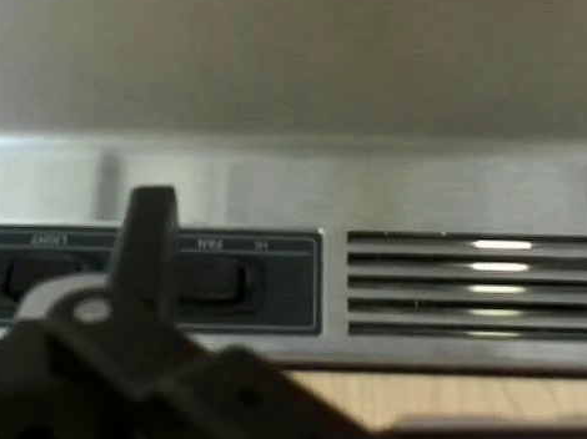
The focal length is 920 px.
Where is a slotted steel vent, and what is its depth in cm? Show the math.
Position in the image: (439, 286)
Edges: (500, 338), (502, 236)
Span in the image = √((502 - 500)² + (338 - 236)²) = 102 px
True span ≈ 2.9 cm
Depth = focal length · true span / span in the image = 920 · 2.9 / 102 = 26.2 cm
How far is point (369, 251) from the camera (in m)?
0.26
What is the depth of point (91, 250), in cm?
26.1
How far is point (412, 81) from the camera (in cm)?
25.4
